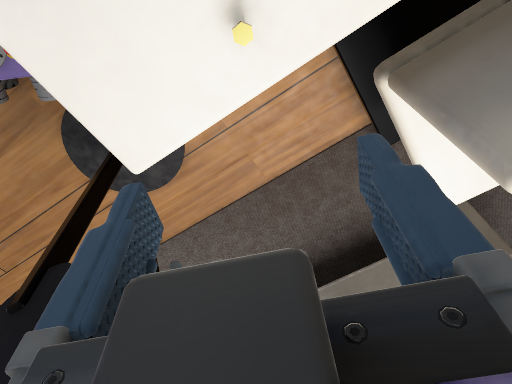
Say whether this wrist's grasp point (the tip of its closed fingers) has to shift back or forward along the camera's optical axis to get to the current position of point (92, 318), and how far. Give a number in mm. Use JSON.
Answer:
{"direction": "back", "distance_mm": 62}

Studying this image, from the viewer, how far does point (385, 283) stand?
1489 millimetres

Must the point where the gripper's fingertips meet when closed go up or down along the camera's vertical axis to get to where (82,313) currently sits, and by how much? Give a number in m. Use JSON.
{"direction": "down", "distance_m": 0.037}

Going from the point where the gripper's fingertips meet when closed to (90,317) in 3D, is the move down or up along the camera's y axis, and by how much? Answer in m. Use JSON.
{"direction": "down", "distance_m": 0.038}

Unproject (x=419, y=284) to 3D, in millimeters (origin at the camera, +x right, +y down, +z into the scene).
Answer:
(33, 19, 70)

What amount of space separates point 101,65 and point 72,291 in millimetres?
390

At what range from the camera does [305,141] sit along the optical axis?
1.322 metres

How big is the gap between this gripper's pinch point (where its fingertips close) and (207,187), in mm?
1279

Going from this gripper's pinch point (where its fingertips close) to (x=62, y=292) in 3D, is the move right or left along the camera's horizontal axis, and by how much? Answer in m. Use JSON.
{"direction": "left", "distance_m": 0.057}

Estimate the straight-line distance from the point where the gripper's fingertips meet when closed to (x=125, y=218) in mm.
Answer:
57

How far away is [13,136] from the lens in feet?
4.142

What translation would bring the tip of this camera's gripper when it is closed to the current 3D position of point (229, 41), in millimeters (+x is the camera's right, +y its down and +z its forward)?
(-30, -176, 253)

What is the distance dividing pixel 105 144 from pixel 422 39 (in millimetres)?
635

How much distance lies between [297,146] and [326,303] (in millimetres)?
1285

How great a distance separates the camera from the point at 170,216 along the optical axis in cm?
149.9

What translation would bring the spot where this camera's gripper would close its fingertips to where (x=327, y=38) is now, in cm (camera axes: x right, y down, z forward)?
(8.7, -18.1, 25.6)

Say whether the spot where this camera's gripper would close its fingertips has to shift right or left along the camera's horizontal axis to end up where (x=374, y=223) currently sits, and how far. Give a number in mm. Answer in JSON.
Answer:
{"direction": "right", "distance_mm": 47}

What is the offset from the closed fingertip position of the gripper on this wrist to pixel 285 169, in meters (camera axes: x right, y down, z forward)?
(0.120, -0.087, 1.231)

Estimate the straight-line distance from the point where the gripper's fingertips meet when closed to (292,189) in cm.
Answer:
127.9

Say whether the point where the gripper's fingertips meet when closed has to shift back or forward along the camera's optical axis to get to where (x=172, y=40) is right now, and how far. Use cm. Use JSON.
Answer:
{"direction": "forward", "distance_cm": 25.0}
